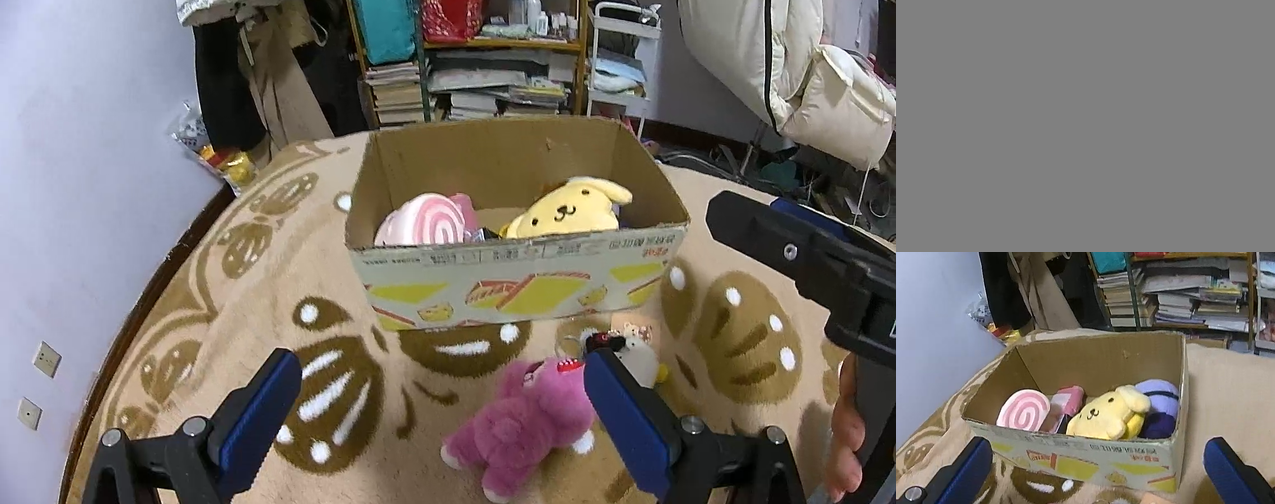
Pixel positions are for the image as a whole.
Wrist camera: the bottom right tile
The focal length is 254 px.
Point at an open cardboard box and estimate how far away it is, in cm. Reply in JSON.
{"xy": [1099, 462], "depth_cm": 22.5}
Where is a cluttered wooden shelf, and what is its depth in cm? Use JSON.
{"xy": [1165, 254], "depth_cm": 89.6}
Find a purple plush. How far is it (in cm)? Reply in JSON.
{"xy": [1159, 408], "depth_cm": 27.1}
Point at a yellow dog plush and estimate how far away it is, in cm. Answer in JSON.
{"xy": [1110, 416], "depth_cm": 23.8}
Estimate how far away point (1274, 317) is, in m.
0.90
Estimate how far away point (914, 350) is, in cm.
102.2
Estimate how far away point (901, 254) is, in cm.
86.0
